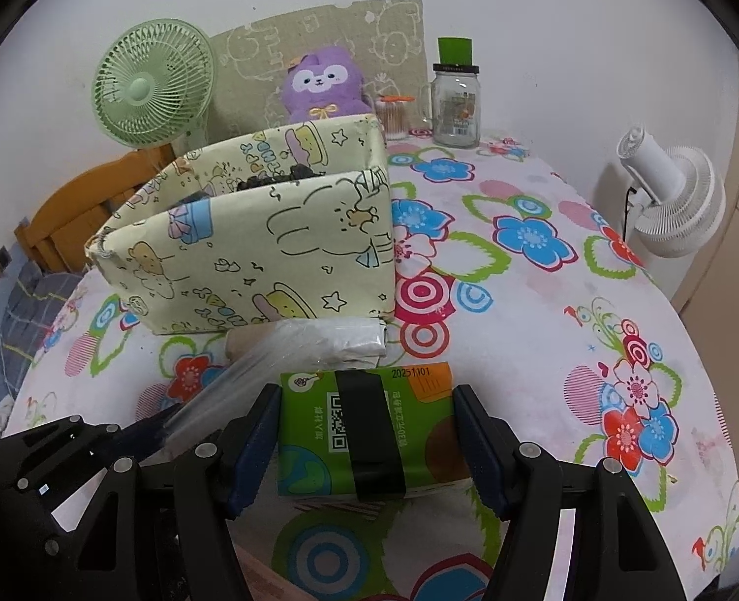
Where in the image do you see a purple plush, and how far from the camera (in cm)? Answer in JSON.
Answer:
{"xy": [321, 86], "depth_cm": 38.9}

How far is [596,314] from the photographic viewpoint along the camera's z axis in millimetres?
175

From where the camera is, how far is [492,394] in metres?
0.147

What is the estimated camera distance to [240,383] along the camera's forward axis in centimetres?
14.9

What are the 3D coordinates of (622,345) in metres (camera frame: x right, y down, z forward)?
(0.173, 0.029, 0.152)

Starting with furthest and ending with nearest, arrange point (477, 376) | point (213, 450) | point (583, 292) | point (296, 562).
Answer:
point (583, 292) > point (477, 376) > point (296, 562) > point (213, 450)

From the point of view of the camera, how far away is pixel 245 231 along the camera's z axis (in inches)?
5.28

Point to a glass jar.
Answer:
(456,106)

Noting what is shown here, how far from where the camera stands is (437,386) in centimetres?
11.6

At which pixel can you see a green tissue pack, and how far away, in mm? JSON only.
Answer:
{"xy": [316, 433], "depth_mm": 101}

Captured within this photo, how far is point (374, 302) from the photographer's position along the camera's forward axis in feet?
0.572

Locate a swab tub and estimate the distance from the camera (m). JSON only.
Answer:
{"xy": [392, 118], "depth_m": 0.451}

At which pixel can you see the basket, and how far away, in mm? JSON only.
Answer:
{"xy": [252, 251], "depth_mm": 143}

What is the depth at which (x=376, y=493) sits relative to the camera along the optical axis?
0.295ft

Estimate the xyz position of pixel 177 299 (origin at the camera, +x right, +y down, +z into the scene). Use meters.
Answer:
(-0.121, -0.002, 0.164)

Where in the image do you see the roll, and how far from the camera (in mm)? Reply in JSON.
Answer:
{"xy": [331, 342], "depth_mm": 167}

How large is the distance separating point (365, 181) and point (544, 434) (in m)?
0.151

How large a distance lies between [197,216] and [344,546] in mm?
168

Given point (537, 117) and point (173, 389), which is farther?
point (537, 117)

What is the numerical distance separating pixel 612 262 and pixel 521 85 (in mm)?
465

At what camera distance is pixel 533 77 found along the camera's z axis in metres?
0.420

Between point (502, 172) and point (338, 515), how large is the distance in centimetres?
40.5

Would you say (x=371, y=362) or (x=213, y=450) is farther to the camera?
(x=371, y=362)
